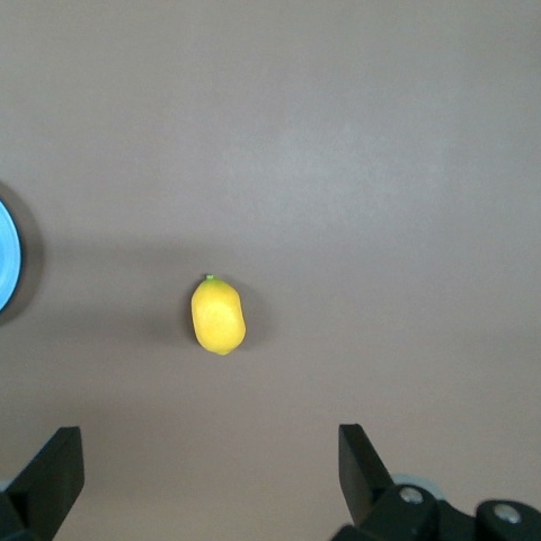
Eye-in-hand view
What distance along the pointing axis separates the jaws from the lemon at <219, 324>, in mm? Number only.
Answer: 311
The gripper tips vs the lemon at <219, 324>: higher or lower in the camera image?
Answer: lower
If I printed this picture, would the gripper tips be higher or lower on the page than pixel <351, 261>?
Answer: lower
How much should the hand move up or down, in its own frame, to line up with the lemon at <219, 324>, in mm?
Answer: 33 down
